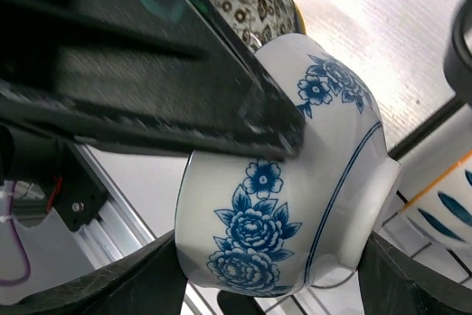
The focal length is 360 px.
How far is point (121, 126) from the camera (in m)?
0.091
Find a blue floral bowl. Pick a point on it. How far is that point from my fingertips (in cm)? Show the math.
Where the fingertips would meet: pixel (272, 235), depth ≈ 14.9 cm
Blue floral bowl: pixel (265, 227), depth ≈ 11.0 cm
Forward = object depth − fingertip depth = 11.0 − 14.9 = -3.9 cm
Right of the fingertips ≈ -0.1 cm
Down from the fingertips ≈ -0.7 cm
Straight-line distance = √(forward² + right² + down²) = √((-3.9)² + (-0.1)² + (-0.7)²) = 4.0 cm
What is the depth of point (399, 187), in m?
0.288
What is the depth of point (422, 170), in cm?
28.3
